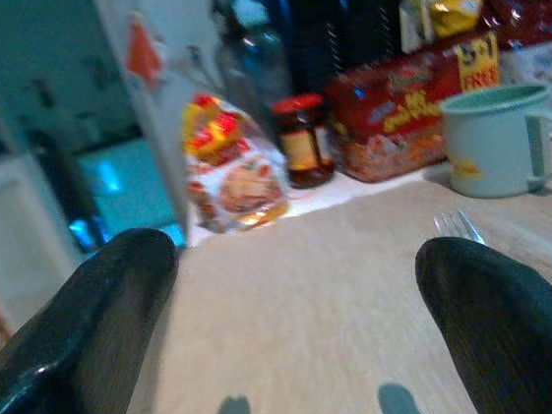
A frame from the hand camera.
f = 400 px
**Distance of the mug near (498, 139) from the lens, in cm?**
The camera is separated from the mug near (498, 139) by 33.7 cm.

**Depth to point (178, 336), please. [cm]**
Point (178, 336) has a depth from the camera of 28.7 cm.

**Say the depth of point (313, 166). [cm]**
Point (313, 166) is at a depth of 50.5 cm.

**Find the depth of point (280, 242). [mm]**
The range from the camera to point (280, 242) is 387 mm.

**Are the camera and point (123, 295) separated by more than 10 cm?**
No.

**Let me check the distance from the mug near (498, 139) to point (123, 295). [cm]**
The straight-line distance between the mug near (498, 139) and point (123, 295) is 34.7 cm.

